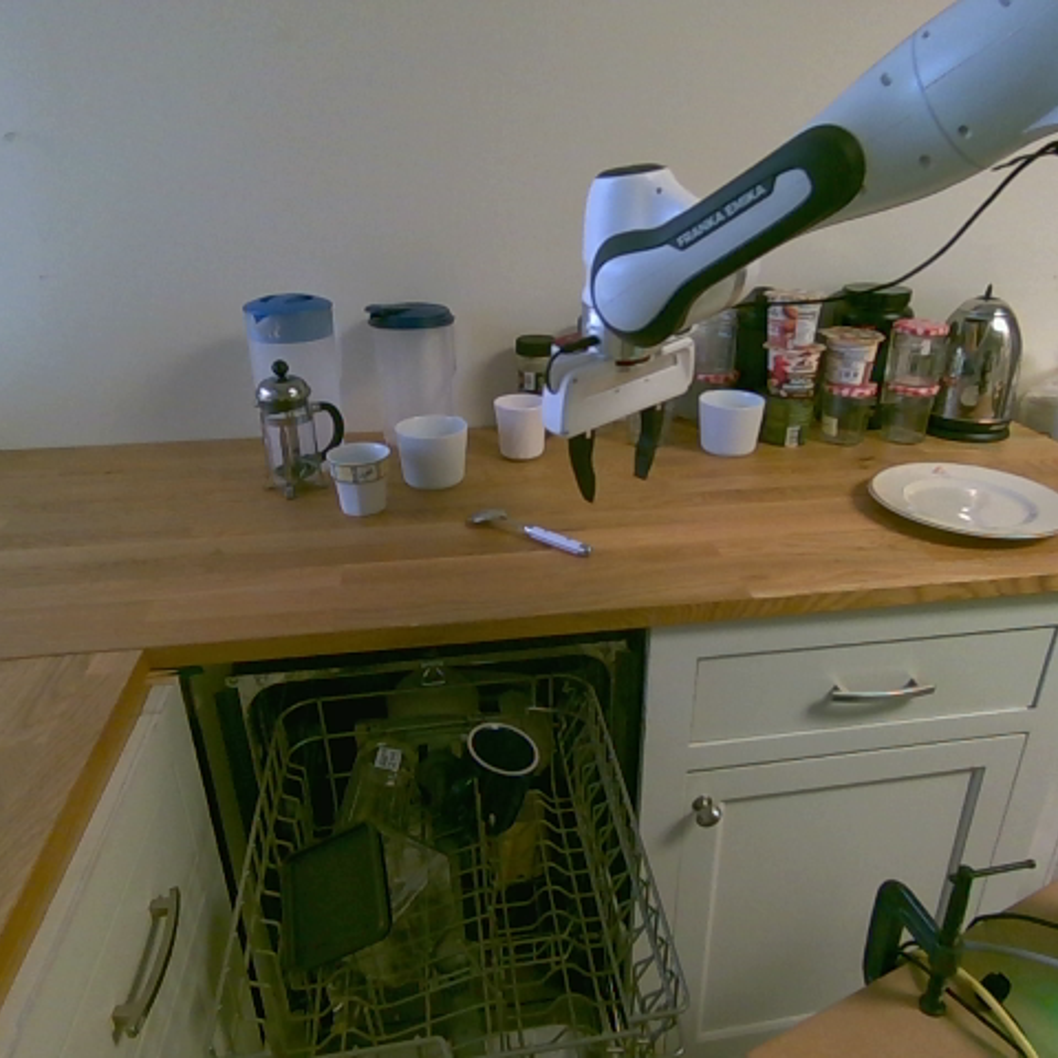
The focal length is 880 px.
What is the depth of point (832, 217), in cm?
65.3
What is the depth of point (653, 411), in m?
0.999
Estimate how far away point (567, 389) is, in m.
0.888
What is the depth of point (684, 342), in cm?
95.9
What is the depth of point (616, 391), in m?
0.935
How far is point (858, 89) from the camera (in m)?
0.628
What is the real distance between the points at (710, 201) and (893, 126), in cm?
13.6
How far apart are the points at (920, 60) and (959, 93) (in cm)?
3.8
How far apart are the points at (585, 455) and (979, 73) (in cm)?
50.2
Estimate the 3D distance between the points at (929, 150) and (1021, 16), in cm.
9.0
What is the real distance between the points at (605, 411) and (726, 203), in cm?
29.9
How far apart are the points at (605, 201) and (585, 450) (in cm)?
25.6
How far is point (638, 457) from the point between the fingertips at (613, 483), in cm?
4.5
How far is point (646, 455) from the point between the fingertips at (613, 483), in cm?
5.1
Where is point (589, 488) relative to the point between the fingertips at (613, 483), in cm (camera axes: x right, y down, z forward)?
-3.0, 0.7, -4.3
